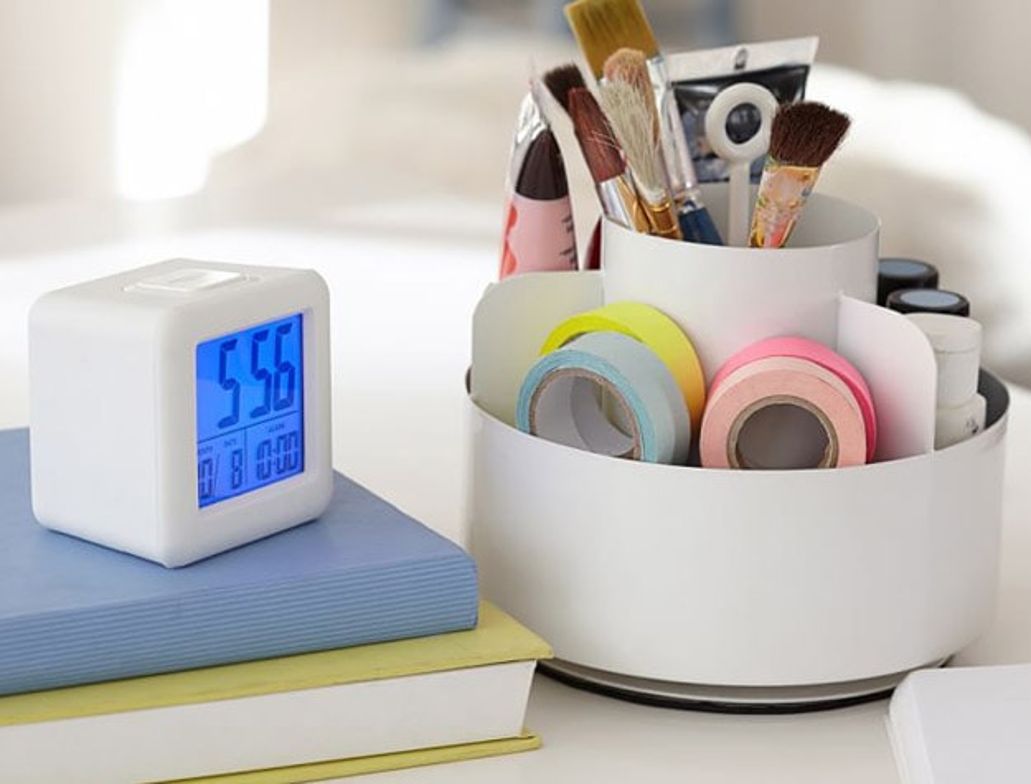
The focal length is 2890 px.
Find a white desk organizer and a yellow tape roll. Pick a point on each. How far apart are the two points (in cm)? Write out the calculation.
White desk organizer: at (736, 533), depth ≈ 97.6 cm
Yellow tape roll: at (647, 335), depth ≈ 101.0 cm
Difference across the image ≈ 7.3 cm
Depth difference = 101.0 − 97.6 = 3.4 cm
Total distance = √(difference across the image² + depth difference²) = √(7.3² + 3.4²) = 8.1 cm
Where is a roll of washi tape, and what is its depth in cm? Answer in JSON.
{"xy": [622, 387], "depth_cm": 98.2}
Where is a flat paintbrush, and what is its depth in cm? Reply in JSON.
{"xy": [640, 152], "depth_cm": 101.1}
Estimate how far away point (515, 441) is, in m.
1.01
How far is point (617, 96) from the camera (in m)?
1.00
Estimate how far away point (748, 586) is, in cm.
98.1
